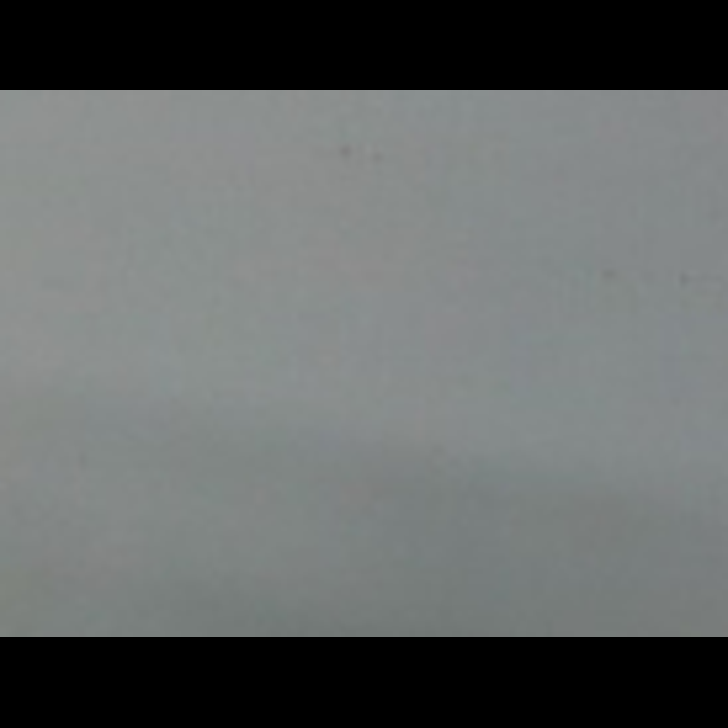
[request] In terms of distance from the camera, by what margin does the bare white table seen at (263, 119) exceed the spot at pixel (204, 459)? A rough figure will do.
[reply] It's 42 millimeters farther away.
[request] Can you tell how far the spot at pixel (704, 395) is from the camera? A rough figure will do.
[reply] It's 190 millimeters away.
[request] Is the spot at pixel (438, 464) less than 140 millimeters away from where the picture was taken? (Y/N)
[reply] N
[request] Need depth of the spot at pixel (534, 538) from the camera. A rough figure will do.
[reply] 174 millimeters.
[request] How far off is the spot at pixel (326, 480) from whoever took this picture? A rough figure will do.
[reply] I'd say 177 millimeters.
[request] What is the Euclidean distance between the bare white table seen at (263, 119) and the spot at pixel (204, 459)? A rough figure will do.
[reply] Around 74 millimeters, point to point.
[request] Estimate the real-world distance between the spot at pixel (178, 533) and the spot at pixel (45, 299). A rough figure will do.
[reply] Around 50 millimeters.
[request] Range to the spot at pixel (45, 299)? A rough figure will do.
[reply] Around 193 millimeters.
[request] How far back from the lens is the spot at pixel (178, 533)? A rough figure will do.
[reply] That's 170 millimeters.
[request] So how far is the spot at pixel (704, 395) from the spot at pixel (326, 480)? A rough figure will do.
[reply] They're about 61 millimeters apart.
